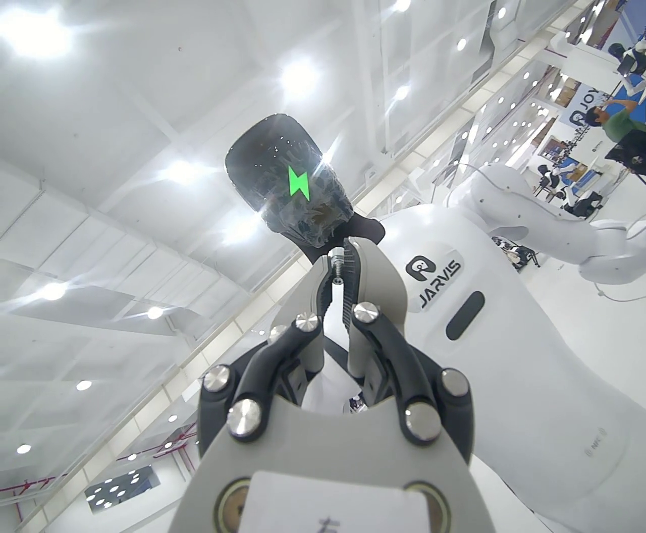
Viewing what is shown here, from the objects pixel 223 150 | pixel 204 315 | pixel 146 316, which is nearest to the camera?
pixel 223 150

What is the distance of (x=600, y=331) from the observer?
5.481 feet

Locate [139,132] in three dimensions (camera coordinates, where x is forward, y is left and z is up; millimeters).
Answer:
(2041, 1838, 1059)

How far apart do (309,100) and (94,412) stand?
542.1 cm

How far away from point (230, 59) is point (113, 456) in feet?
18.958

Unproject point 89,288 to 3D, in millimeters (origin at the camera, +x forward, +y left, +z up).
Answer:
(2480, 2790, -431)

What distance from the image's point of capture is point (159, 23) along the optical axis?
172.7 cm

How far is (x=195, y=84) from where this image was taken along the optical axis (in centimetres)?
206.2

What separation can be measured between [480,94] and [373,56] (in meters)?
2.300

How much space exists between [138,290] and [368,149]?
3.836m

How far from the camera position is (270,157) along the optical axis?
373 mm

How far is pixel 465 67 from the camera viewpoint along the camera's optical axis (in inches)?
152.20

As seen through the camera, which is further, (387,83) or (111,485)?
(111,485)

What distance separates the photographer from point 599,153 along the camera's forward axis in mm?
3464

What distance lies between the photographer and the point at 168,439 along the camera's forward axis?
4508 mm

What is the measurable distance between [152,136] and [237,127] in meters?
0.775

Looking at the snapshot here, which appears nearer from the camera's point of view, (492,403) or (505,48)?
(492,403)

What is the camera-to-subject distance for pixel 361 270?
10.3cm

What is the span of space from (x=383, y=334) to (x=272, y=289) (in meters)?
4.061

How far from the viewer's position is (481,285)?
0.313 meters

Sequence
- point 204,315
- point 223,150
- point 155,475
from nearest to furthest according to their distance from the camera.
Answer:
1. point 223,150
2. point 204,315
3. point 155,475

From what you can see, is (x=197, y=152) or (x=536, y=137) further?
(x=536, y=137)

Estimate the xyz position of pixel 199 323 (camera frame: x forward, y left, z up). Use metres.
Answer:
(3.796, 2.413, -1.251)
